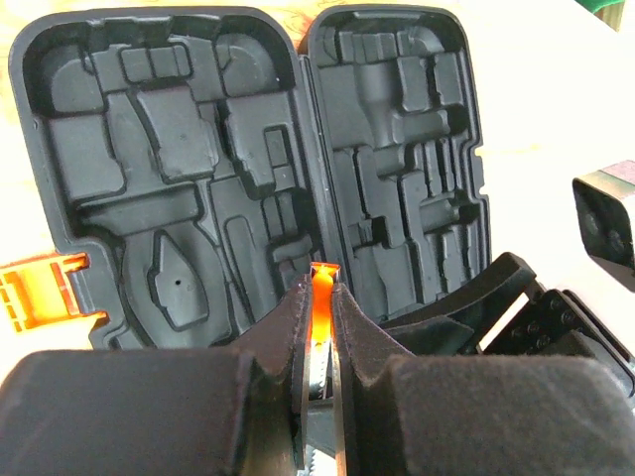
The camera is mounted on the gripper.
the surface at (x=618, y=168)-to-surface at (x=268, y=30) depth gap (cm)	6.8
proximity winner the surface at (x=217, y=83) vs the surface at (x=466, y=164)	surface at (x=217, y=83)
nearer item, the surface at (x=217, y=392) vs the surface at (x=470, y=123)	surface at (x=217, y=392)
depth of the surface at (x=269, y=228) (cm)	26.1
